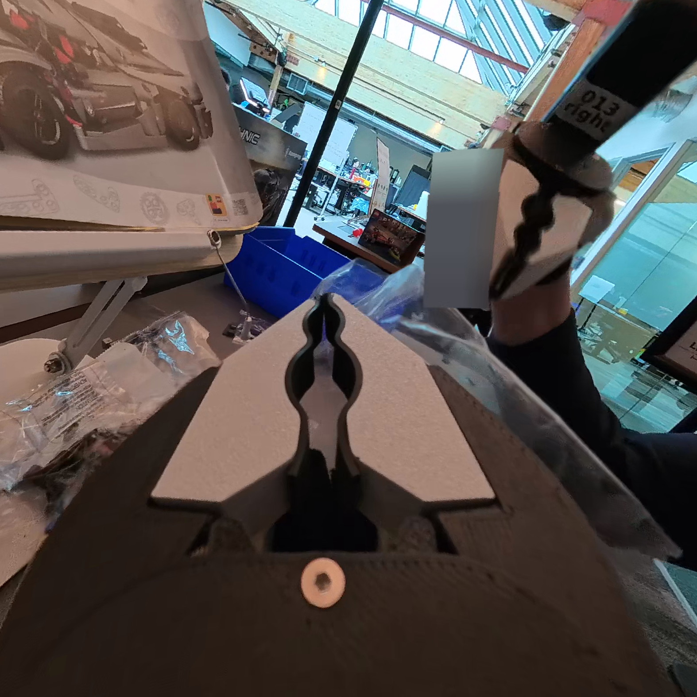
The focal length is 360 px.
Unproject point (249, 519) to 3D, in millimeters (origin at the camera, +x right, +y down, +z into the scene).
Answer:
(-19, 32, 68)

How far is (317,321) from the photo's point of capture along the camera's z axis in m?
0.12

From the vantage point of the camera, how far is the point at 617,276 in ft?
12.25

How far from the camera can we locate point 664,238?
346.8cm

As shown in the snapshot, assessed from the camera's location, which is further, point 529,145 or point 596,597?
point 529,145

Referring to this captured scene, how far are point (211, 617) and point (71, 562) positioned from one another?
0.03 m

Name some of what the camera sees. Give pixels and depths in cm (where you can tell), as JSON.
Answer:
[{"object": "blue plastic bin", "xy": [282, 269], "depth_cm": 54.1}, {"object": "white stand", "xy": [39, 250], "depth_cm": 13.4}, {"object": "grey car", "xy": [62, 94], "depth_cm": 15.6}, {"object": "clear crumpled plastic bag", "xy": [402, 301]}]

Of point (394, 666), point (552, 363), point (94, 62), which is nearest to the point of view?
point (394, 666)

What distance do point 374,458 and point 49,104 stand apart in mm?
209

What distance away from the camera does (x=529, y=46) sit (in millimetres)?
4592

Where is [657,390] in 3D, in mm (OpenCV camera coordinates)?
(3120, 409, 3880)

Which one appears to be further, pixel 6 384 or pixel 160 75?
pixel 6 384

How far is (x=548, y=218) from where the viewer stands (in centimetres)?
22.3

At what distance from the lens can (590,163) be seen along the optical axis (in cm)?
25.2

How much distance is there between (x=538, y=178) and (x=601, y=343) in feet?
14.88

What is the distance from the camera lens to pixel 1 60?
0.13 meters

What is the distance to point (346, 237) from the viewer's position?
1.85 meters

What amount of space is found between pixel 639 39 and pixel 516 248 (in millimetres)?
130
